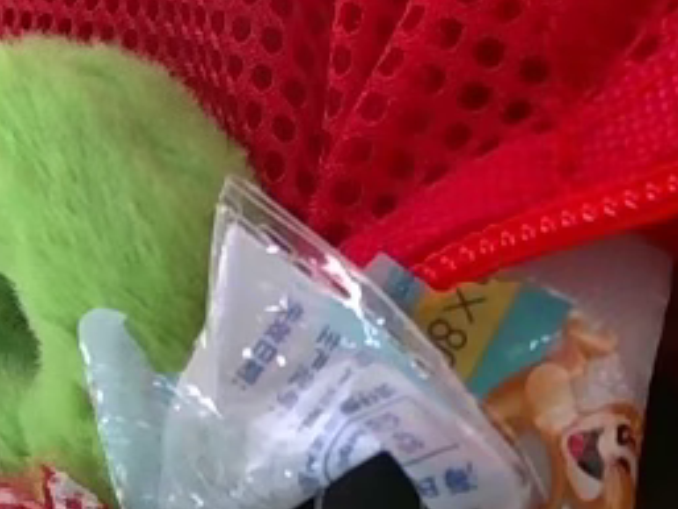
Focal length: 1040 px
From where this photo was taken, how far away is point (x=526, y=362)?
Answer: Its depth is about 6.7 cm.
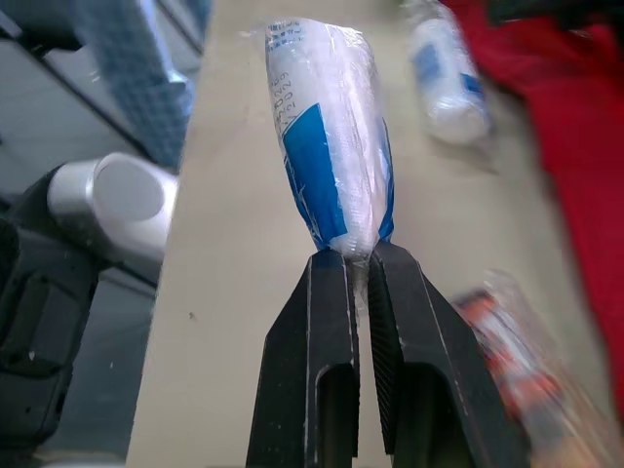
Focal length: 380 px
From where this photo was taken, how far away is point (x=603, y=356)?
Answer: Its depth is about 13.5 cm.
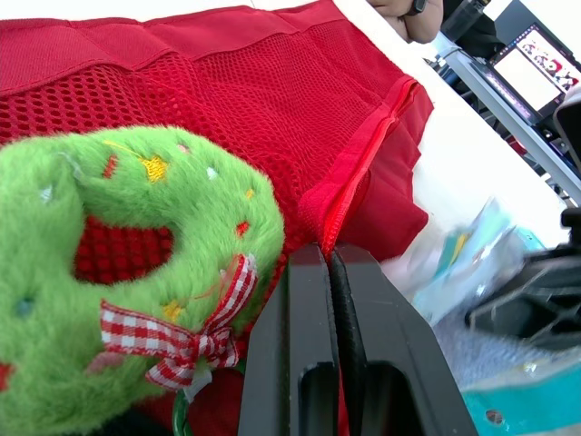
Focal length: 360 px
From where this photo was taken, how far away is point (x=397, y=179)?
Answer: Its depth is about 25.2 cm.
